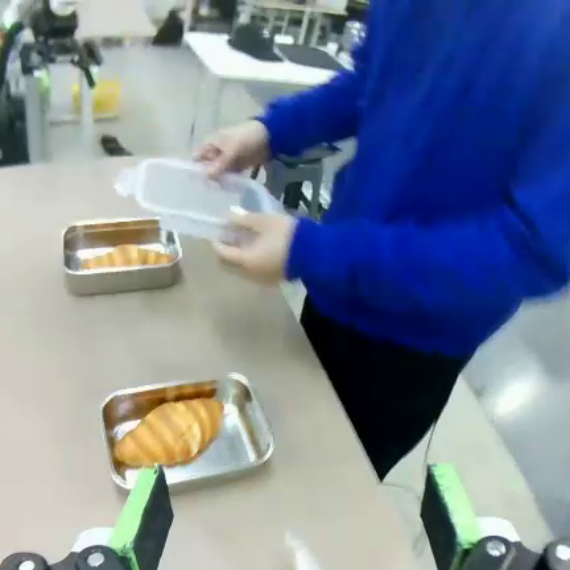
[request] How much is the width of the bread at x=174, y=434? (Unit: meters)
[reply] 0.07 m
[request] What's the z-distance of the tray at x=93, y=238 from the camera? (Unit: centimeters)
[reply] 76 cm
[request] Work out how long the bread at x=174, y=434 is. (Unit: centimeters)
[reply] 12 cm
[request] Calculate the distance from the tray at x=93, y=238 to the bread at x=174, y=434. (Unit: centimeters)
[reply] 40 cm
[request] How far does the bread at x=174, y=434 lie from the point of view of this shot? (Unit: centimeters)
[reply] 53 cm
